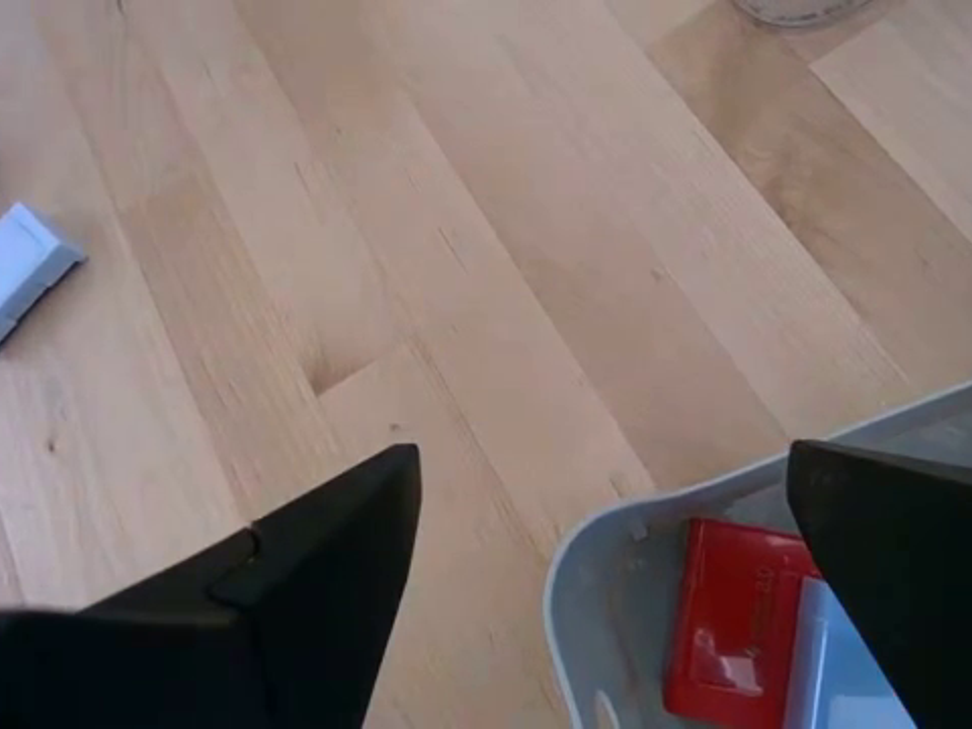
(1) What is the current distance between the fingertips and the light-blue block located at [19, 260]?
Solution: 0.303m
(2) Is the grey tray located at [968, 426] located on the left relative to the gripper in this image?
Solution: nope
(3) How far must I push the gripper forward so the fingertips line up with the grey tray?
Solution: 0.098m
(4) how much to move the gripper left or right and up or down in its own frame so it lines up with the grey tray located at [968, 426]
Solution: right 0.127m; down 0.040m
